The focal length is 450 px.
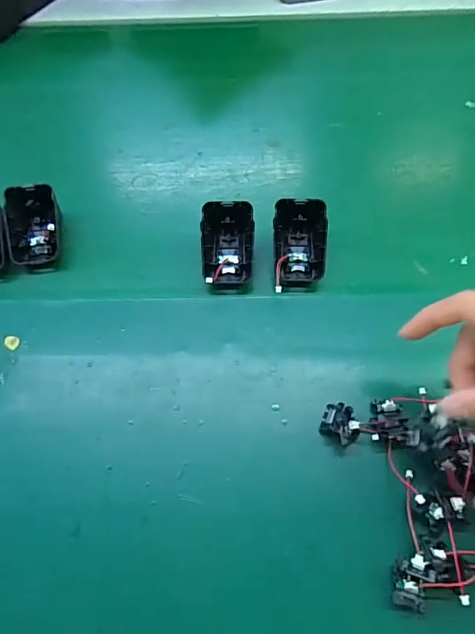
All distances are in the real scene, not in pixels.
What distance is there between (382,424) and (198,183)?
28.3 centimetres

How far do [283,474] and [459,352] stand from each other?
144 millimetres

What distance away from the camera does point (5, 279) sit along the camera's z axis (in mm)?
394

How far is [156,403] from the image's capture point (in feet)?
1.118

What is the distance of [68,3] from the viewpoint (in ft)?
1.907

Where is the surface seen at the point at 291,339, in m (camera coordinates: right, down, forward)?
(0.043, 0.018, 0.357)

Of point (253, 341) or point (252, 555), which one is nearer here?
point (252, 555)

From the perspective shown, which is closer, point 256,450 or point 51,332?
point 256,450

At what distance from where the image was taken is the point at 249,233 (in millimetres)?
379

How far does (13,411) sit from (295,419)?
217 millimetres

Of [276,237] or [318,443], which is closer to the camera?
[318,443]

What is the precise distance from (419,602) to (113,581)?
0.195 m

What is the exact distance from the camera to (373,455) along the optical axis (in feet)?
1.052

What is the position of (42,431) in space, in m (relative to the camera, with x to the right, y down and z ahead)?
(-0.149, 0.087, 0.341)

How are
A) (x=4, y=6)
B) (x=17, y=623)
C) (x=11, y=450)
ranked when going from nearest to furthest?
1. (x=17, y=623)
2. (x=11, y=450)
3. (x=4, y=6)

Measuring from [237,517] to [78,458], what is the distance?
0.124 meters

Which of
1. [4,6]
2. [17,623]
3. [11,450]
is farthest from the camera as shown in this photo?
[4,6]

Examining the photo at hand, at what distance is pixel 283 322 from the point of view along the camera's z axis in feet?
1.193

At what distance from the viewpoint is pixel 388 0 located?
0.579m

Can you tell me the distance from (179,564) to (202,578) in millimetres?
17

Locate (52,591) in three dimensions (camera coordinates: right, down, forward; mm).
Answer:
(-123, 182, 295)

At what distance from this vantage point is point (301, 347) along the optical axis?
1.162 feet

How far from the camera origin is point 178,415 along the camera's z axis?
1.103ft
